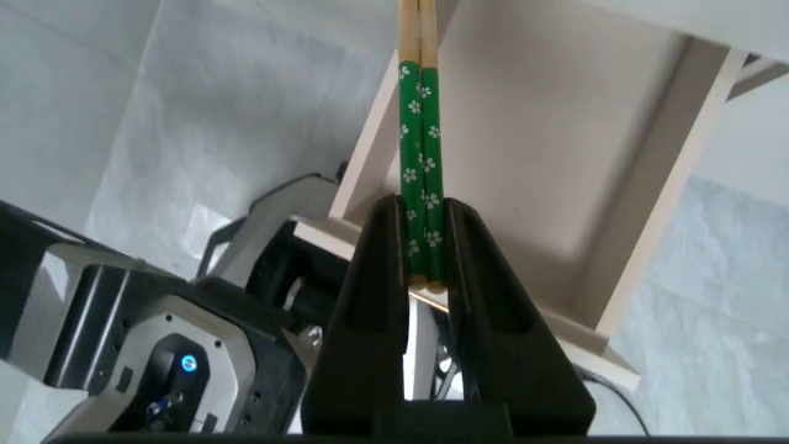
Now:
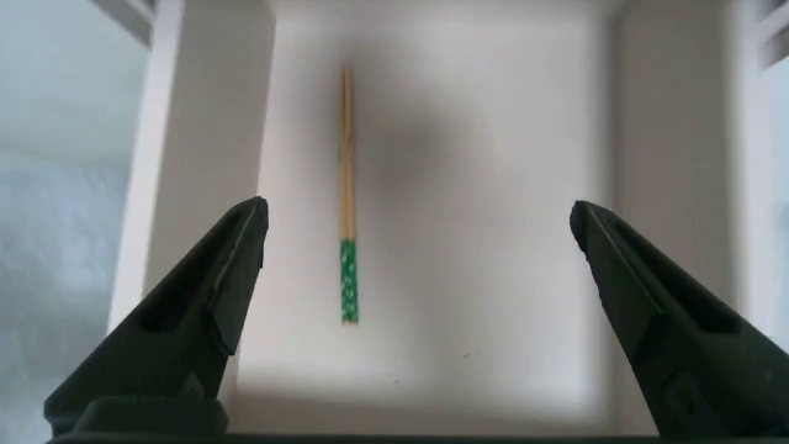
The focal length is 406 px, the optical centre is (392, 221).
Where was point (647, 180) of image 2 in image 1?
[655, 140]
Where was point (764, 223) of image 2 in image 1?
[687, 170]
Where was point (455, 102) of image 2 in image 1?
[565, 61]
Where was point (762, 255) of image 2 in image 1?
[679, 184]
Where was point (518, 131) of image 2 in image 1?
[597, 90]
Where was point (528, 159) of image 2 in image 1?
[596, 110]
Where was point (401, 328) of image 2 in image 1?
[484, 184]
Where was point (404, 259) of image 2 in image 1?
[500, 146]
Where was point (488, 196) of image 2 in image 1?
[563, 125]
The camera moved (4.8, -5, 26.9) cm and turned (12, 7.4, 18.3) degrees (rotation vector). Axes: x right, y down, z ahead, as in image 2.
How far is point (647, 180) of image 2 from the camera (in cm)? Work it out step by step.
Same point in image 1: (655, 140)
Lens distortion: small
Corrected for the turn = (655, 140) rotated by (-12, -7.4, -18.3) degrees = (558, 165)
Shift in x = 558 - 647 = -89 px
Pixels from centre = 558 - 392 = 166 px
Depth = (focal length × move right - pixels from centre × move ahead) / shift = (406 × 4.8 - 166 × 26.9) / (-89) = (1948.8 - 4465.4) / (-89) = -2516.6 / (-89) = 28.3 cm
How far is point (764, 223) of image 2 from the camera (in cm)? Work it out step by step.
Same point in image 1: (687, 170)
Lens distortion: small
Corrected for the turn = (687, 170) rotated by (-12, -7.4, -18.3) degrees = (594, 181)
Shift in x = 594 - 764 = -170 px
Pixels from centre = 594 - 392 = 202 px
Depth = (focal length × move right - pixels from centre × move ahead) / shift = (406 × 4.8 - 202 × 26.9) / (-170) = (1948.8 - 5433.8) / (-170) = -3485 / (-170) = 20.5 cm
